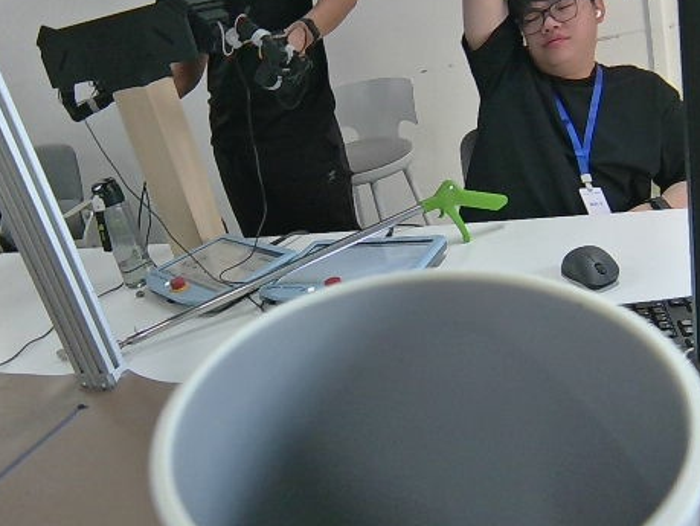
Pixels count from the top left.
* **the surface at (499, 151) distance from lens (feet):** 5.0
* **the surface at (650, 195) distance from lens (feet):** 4.8
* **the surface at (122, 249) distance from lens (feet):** 4.9
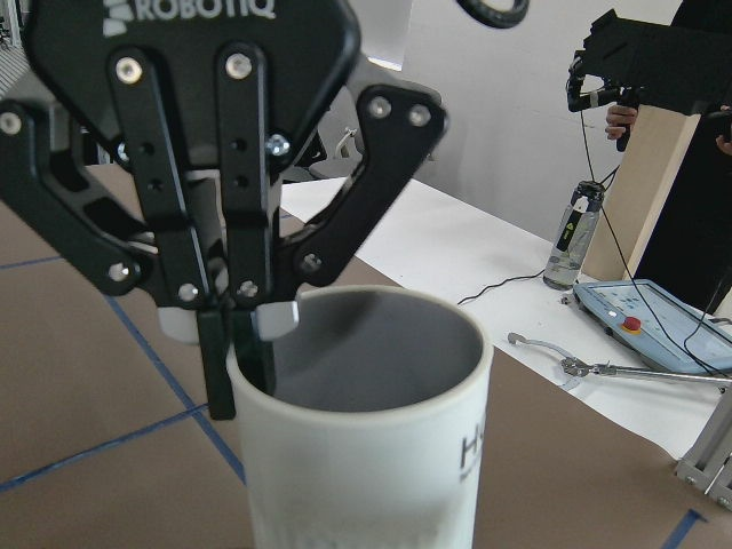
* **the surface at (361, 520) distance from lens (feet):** 0.6
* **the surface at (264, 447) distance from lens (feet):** 0.6
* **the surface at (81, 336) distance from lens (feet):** 2.1
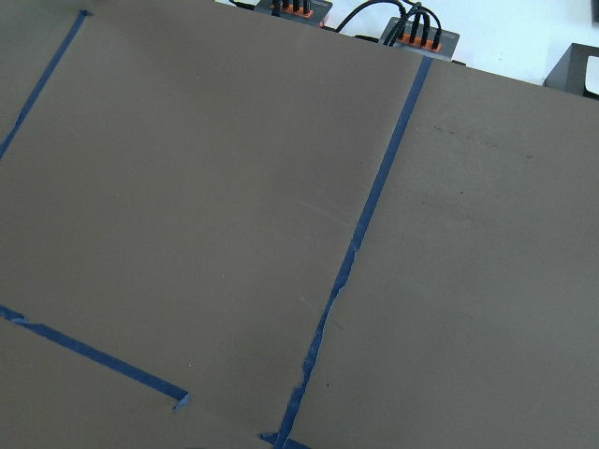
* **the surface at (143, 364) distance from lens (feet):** 1.3
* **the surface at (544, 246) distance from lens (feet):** 1.3
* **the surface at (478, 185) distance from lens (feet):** 1.4
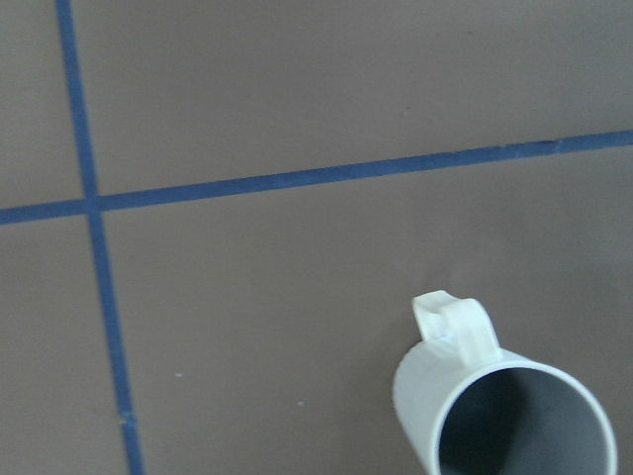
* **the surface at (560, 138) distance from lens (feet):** 1.1
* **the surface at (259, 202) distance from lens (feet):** 1.2
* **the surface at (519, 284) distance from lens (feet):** 1.1
